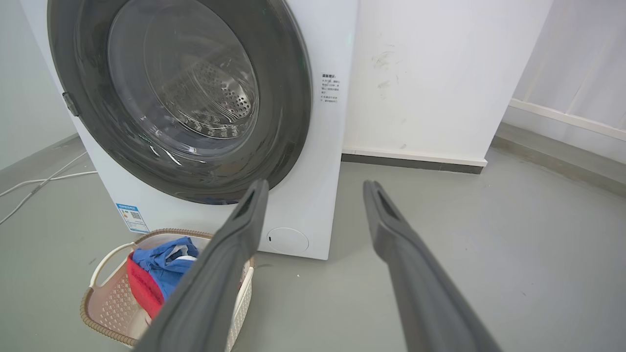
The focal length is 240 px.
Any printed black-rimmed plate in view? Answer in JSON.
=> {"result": false}
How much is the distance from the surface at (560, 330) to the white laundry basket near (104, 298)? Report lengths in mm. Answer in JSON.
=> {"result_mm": 1051}
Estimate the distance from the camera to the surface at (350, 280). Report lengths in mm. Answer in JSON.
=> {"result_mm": 657}
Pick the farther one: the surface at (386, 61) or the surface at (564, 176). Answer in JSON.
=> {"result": "surface at (564, 176)"}
